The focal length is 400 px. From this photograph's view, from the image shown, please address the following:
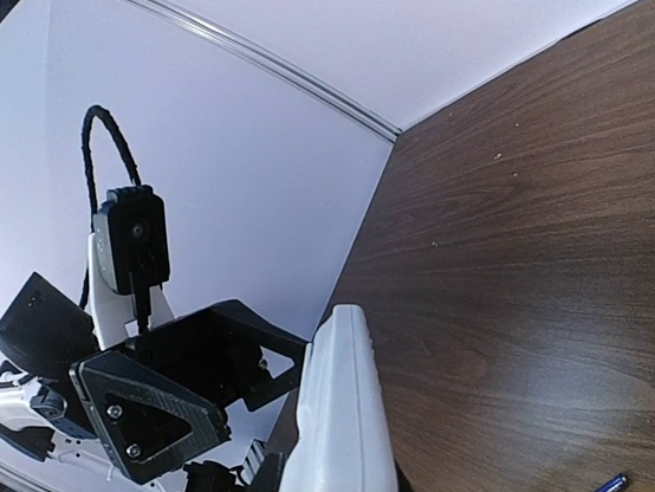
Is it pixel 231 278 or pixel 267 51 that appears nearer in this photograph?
pixel 231 278

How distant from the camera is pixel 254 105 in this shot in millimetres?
807

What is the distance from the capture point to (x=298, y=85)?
840 millimetres

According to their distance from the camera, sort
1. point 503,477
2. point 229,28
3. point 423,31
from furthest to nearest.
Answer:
1. point 229,28
2. point 423,31
3. point 503,477

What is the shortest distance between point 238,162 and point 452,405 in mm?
615

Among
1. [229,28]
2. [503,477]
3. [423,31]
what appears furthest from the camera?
[229,28]

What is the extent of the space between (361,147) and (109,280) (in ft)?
2.516

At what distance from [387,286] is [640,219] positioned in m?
0.373

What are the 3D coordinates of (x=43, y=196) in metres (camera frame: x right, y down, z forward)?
(-0.543, -0.098, 0.630)

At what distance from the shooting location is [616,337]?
0.738 ft

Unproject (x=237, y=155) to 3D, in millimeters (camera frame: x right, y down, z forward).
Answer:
(-182, -183, 783)

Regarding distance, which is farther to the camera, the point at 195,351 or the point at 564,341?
the point at 564,341

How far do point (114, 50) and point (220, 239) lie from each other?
0.479 metres

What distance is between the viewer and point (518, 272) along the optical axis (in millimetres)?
350

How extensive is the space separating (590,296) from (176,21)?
0.902 meters

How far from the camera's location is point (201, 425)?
133 mm

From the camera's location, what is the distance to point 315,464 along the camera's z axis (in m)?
0.065

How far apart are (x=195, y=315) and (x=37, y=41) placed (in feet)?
2.785

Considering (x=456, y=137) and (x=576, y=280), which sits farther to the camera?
(x=456, y=137)

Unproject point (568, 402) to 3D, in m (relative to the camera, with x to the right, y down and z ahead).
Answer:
(0.173, 0.111, 0.237)

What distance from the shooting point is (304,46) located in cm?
74.7

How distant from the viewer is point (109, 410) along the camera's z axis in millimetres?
152

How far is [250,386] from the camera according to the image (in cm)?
21.4
